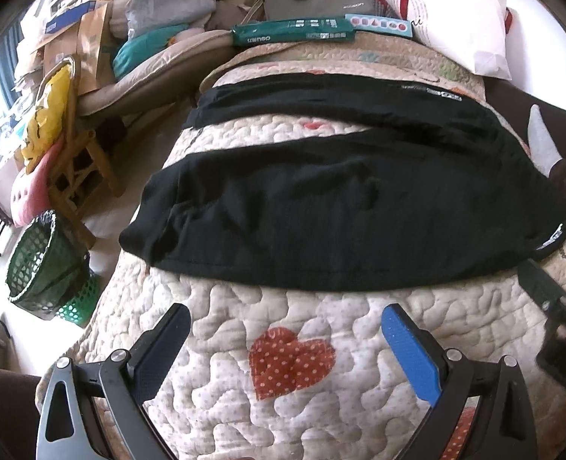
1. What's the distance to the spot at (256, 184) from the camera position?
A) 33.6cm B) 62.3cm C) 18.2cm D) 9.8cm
C)
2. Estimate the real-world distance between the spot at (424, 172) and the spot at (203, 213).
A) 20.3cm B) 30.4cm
A)
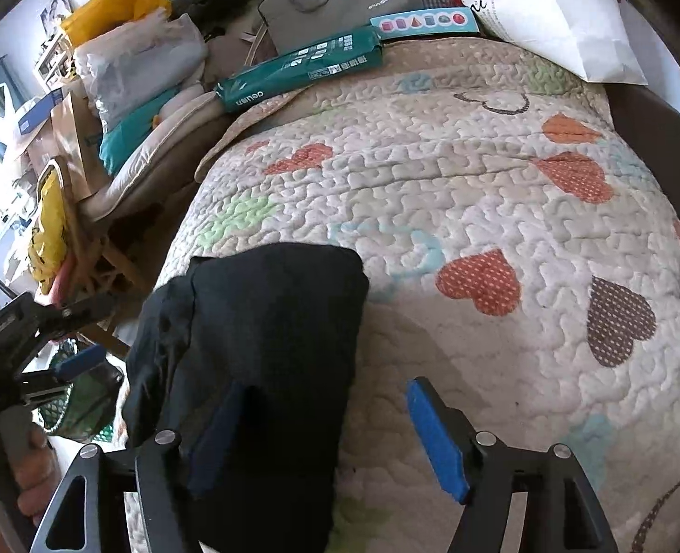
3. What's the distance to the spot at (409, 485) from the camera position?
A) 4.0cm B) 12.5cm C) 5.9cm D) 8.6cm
B)
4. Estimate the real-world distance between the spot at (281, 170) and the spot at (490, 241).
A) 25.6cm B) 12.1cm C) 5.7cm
A)
